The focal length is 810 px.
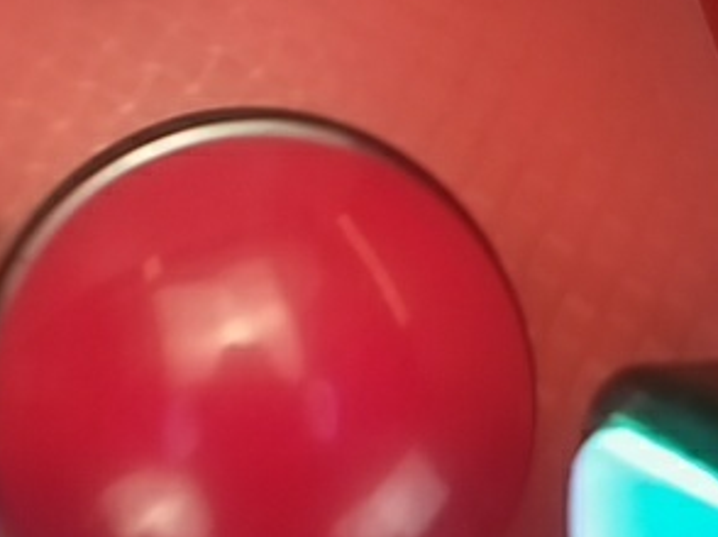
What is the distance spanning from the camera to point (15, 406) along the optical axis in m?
0.096

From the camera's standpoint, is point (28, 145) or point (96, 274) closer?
point (96, 274)

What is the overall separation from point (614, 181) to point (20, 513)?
0.111 meters

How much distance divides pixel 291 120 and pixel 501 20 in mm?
54

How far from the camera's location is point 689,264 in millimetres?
149

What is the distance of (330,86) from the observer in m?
0.140

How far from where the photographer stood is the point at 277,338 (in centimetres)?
9.7

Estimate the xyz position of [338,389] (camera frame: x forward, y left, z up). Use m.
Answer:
(0.098, 0.002, -0.015)

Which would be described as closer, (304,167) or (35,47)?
(304,167)

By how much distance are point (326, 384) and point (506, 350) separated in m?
0.025

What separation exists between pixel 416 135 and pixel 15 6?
7.4cm

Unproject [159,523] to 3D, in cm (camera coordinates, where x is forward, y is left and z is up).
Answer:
(9.5, 2.3, -3.0)

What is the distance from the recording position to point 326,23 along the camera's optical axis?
0.462ft

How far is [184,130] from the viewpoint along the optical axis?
0.111m

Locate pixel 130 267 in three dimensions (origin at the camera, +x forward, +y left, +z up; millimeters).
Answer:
(97, 28, 0)

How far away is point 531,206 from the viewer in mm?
145

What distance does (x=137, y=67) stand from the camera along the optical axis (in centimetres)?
13.5

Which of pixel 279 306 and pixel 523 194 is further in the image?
pixel 523 194

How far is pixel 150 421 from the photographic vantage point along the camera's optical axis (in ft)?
0.311

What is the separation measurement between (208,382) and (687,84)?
0.108 meters
